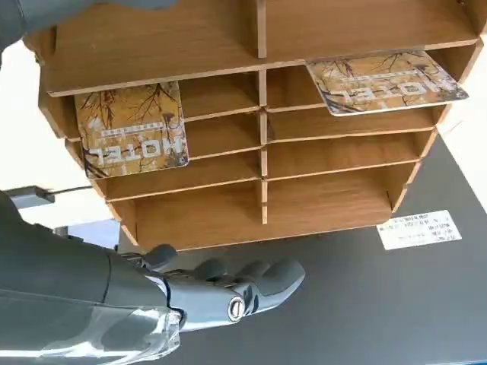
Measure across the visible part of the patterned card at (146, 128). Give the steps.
Physical size ≈ 5.2 cm
Edge pixels: (81, 137), (184, 123)
Size in the image = √((184 − 81)² + (137 − 123)²) = 104 px
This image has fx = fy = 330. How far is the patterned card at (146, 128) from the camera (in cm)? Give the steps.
Distance = focal length × physical size / size in the image = 330 × 5.2 / 104 = 16.5 cm
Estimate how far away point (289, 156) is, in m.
0.21
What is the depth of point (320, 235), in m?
0.31
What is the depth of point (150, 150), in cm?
16.3
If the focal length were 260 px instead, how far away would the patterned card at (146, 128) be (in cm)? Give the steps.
Distance = focal length × physical size / size in the image = 260 × 5.2 / 104 = 13.0 cm
